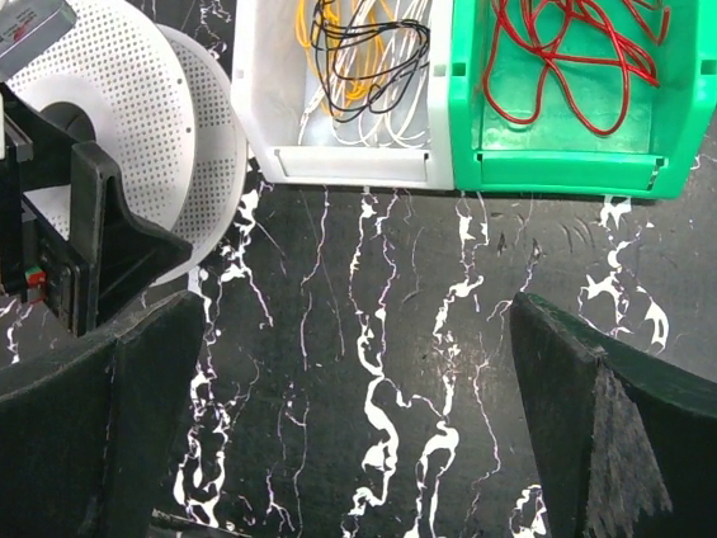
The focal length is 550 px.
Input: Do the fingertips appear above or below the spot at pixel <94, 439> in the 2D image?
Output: In the 2D image, the fingertips are above the spot at pixel <94, 439>.
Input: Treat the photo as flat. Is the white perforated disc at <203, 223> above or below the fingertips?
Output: In the photo, the white perforated disc at <203, 223> is above the fingertips.
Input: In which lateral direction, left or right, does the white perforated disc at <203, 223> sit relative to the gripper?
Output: For the white perforated disc at <203, 223>, it's left.
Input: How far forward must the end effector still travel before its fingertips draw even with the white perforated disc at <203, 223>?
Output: 18.2 centimeters in the pointing direction.
